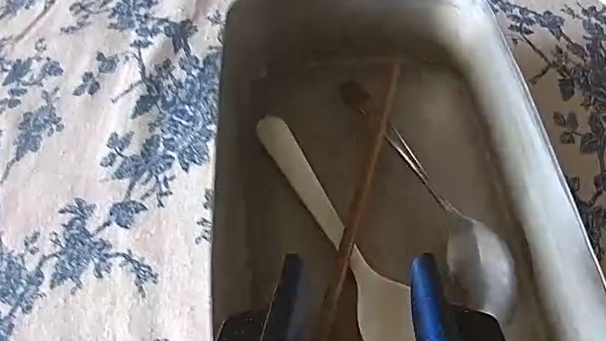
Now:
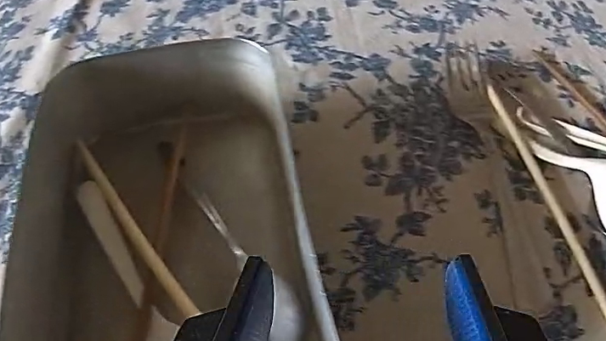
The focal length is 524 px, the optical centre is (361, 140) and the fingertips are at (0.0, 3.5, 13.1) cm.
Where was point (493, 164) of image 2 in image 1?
out of view
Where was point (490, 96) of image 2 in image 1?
out of view
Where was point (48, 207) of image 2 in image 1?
[233, 140]
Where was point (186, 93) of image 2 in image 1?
[369, 32]
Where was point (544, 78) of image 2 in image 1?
out of view
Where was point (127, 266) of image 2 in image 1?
[324, 208]
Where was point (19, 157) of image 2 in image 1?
[169, 88]
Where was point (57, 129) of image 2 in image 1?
[243, 55]
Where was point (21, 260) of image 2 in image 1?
[224, 202]
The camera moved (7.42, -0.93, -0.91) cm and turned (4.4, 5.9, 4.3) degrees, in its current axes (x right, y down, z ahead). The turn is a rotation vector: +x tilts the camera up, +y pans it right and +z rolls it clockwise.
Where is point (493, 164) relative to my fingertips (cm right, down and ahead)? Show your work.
In image 1: out of view, so can't triangulate
Estimated depth ≈ 28.9 cm
Right of the camera ≈ 7.5 cm
Down from the camera ≈ 1.4 cm
Offset = (right, down, depth) − fingertips = (7.5, 1.4, 28.9) − (0.0, 3.5, 13.1) = (7.5, -2.1, 15.8) cm
Between the fingers? no
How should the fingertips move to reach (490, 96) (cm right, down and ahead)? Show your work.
In image 1: out of view, so can't triangulate
Estimated depth ≈ 31.9 cm
Right of the camera ≈ 8.1 cm
Down from the camera ≈ -2.7 cm
Offset = (right, down, depth) − fingertips = (8.1, -2.7, 31.9) − (0.0, 3.5, 13.1) = (8.1, -6.2, 18.8) cm
Between the fingers? no
